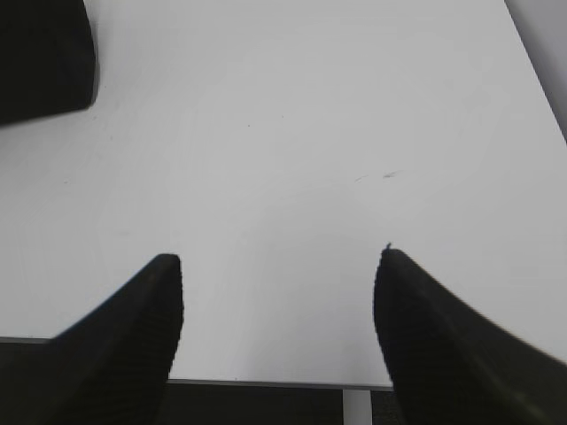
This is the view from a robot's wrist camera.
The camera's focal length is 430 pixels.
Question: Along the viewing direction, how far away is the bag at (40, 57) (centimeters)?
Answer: around 39cm

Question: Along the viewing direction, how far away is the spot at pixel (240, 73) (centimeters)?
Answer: around 46cm

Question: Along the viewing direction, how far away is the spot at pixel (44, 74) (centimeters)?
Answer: around 40cm

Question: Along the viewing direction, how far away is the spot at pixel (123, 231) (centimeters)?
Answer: around 36cm

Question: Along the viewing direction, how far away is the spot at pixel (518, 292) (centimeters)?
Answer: around 33cm

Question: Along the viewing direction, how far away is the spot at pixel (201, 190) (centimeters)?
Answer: around 38cm

